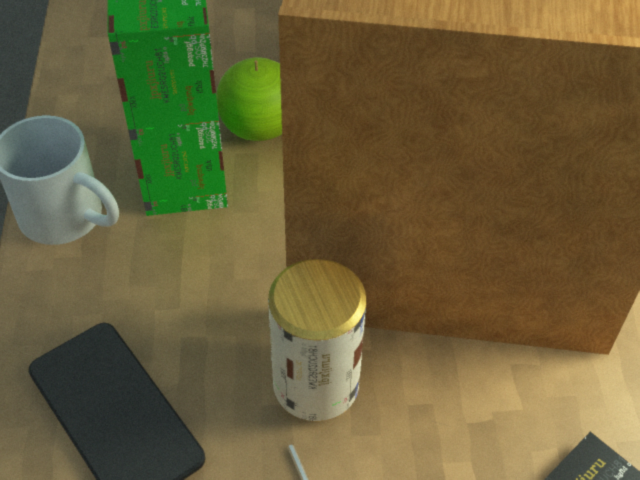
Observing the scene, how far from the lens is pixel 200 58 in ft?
2.269

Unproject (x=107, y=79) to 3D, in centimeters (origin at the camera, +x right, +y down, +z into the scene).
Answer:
(-21.4, -16.1, 93.2)

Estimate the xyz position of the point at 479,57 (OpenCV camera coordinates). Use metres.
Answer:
(0.090, -0.103, 0.522)

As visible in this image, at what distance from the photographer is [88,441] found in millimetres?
677

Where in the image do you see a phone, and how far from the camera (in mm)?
(115,410), 693 mm

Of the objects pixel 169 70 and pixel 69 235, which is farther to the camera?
pixel 69 235

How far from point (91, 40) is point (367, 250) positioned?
45.8 centimetres

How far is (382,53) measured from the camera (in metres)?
0.529

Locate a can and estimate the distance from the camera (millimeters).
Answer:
[316, 338], 604 millimeters

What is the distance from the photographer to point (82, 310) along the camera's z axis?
0.758 m

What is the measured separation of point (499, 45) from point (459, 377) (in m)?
0.300

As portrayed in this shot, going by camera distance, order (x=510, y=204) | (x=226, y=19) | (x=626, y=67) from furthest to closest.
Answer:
(x=226, y=19) > (x=510, y=204) > (x=626, y=67)

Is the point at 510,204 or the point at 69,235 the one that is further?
the point at 69,235

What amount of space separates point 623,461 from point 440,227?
214 millimetres

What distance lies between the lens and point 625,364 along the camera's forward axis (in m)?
0.731

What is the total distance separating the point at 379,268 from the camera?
0.687 metres

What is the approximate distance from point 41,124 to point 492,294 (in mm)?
401

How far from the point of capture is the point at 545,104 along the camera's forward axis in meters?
0.543

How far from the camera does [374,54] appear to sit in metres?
0.530
